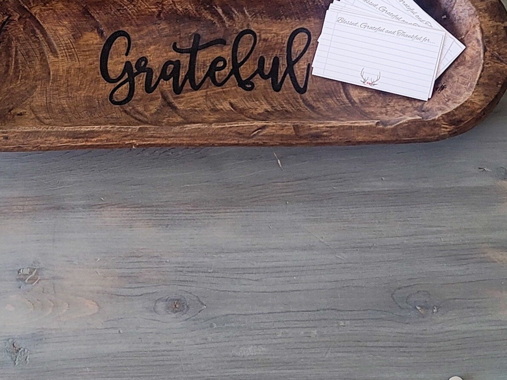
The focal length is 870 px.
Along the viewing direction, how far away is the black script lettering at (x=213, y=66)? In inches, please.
25.2 inches
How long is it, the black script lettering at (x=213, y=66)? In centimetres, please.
15.2 centimetres
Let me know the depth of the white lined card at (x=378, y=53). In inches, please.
25.1 inches
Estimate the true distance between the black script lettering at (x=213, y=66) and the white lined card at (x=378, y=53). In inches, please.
4.8 inches
